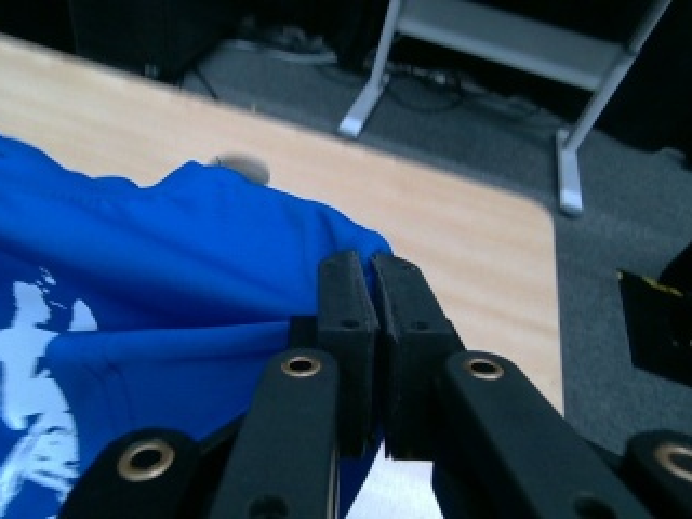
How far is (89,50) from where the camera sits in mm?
1442

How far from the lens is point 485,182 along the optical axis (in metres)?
1.50

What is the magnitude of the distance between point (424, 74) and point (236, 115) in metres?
1.68

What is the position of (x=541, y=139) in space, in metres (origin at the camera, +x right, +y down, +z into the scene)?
(0.713, -0.439, 1.749)

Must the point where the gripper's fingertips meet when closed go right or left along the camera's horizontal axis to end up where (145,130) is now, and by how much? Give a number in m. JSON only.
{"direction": "left", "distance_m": 0.166}

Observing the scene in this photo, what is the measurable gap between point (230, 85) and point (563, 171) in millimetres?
1168

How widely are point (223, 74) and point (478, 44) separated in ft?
2.91

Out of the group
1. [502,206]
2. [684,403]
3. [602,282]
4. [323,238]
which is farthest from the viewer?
[602,282]

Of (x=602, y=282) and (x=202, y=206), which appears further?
(x=602, y=282)

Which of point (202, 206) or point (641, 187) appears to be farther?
point (641, 187)

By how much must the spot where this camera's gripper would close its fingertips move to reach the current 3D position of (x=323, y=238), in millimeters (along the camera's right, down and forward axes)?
(-12, -16, 58)

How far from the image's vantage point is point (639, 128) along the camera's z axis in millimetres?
1775

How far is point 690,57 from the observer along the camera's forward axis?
1573 millimetres

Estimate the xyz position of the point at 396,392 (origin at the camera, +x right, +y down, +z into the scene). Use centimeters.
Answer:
(0.8, 2.2, 7.8)

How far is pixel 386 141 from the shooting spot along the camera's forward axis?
61.29 inches

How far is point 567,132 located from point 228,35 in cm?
135.0

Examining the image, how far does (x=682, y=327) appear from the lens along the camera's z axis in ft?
3.80

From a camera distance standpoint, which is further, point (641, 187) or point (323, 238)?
point (641, 187)

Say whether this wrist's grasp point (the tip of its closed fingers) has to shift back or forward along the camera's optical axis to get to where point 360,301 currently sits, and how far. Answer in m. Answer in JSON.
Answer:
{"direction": "back", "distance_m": 0.025}

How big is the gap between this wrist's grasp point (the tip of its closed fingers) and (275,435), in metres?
0.06

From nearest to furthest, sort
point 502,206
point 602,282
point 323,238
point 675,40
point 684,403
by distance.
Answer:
point 323,238, point 502,206, point 684,403, point 602,282, point 675,40

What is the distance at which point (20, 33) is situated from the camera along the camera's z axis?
1227 millimetres

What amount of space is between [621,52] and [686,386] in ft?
3.18

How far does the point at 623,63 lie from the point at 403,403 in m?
1.70

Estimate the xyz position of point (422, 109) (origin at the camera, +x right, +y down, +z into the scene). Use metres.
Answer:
(0.280, -0.553, 1.743)

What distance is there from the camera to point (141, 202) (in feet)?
0.55

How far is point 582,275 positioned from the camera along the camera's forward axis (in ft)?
4.21
